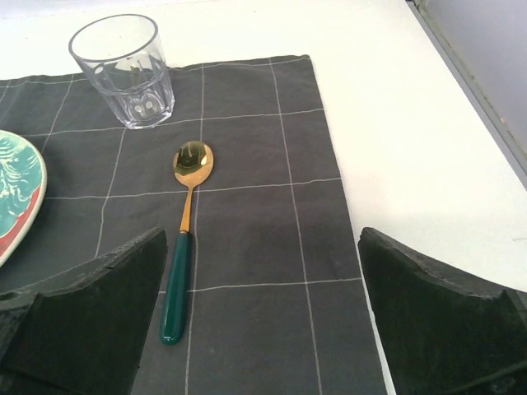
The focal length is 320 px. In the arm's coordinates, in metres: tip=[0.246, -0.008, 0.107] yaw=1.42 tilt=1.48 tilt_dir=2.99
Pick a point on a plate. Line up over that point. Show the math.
Plate: pixel (22, 166)
Spot straight below the gripper: (273, 299)
Offset right in the image ≈ -0.239 m
Offset up in the image ≈ 0.129 m
Image right, in the arm's axes = (cos(yaw), sin(yaw)) = (cos(1.42), sin(1.42)) = (0.150, 0.989)
Image up, in the arm's axes = (-sin(yaw), cos(yaw)) = (-0.989, 0.150)
Move = offset right × image right + offset up × image up = -0.239 × (0.150, 0.989) + 0.129 × (-0.989, 0.150) = (-0.163, -0.217) m
New position = tip + move = (0.246, -0.008) + (-0.163, -0.217) = (0.083, -0.225) m
Distance to move = √((-0.163)² + (-0.217)²) = 0.271 m
Lined up before the move (within 0.02 m)? 0.271 ≥ 0.02, so no
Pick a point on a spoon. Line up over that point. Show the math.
Spoon: pixel (193, 162)
Spot straight below the gripper: (273, 299)
Offset right in the image ≈ -0.071 m
Offset up in the image ≈ 0.124 m
Image right, in the arm's axes = (cos(yaw), sin(yaw)) = (cos(1.42), sin(1.42)) = (0.150, 0.989)
Image up, in the arm's axes = (-sin(yaw), cos(yaw)) = (-0.989, 0.150)
Move = offset right × image right + offset up × image up = -0.071 × (0.150, 0.989) + 0.124 × (-0.989, 0.150) = (-0.133, -0.052) m
New position = tip + move = (0.246, -0.008) + (-0.133, -0.052) = (0.113, -0.060) m
Distance to move = √((-0.133)² + (-0.052)²) = 0.143 m
Lined up before the move (within 0.02 m)? 0.143 ≥ 0.02, so no
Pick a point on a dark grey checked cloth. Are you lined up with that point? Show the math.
Dark grey checked cloth: pixel (281, 325)
Spot straight below the gripper: (273, 299)
Offset right in the image ≈ 0.005 m
Offset up in the image ≈ -0.018 m
Image right, in the arm's axes = (cos(yaw), sin(yaw)) = (cos(1.42), sin(1.42)) = (0.150, 0.989)
Image up, in the arm's axes = (-sin(yaw), cos(yaw)) = (-0.989, 0.150)
Move = offset right × image right + offset up × image up = 0.005 × (0.150, 0.989) + (-0.018) × (-0.989, 0.150) = (0.019, 0.002) m
New position = tip + move = (0.246, -0.008) + (0.019, 0.002) = (0.265, -0.006) m
Distance to move = √(0.019² + 0.002²) = 0.019 m
Lined up (within 0.02 m)? 0.019 < 0.02, so yes
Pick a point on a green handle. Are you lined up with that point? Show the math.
Green handle: pixel (176, 298)
Spot straight below the gripper: (273, 299)
Offset right in the image ≈ -0.072 m
Offset up in the image ≈ 0.001 m
Image right, in the arm's axes = (cos(yaw), sin(yaw)) = (cos(1.42), sin(1.42)) = (0.150, 0.989)
Image up, in the arm's axes = (-sin(yaw), cos(yaw)) = (-0.989, 0.150)
Move = offset right × image right + offset up × image up = -0.072 × (0.150, 0.989) + 0.001 × (-0.989, 0.150) = (-0.012, -0.071) m
New position = tip + move = (0.246, -0.008) + (-0.012, -0.071) = (0.234, -0.079) m
Distance to move = √((-0.012)² + (-0.071)²) = 0.072 m
Lined up (within 0.02 m)? 0.072 ≥ 0.02, so no
